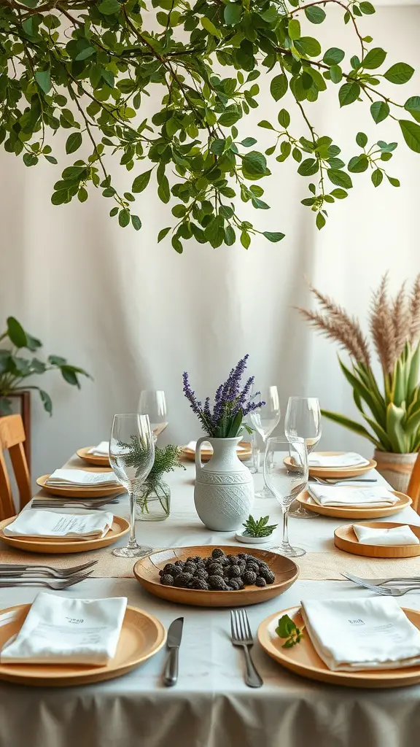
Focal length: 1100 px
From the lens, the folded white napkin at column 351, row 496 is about two hundred twenty-five centimetres away.
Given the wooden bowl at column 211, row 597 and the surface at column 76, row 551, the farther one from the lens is the surface at column 76, row 551.
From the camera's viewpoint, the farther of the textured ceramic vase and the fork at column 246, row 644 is the textured ceramic vase.
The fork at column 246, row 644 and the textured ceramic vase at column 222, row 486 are fifty-six centimetres apart.
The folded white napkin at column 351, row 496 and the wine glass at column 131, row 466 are fifty-nine centimetres apart.
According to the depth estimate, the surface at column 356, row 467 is two hundred sixty-four centimetres from the camera.
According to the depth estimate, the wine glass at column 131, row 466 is one hundred eighty-five centimetres from the camera.
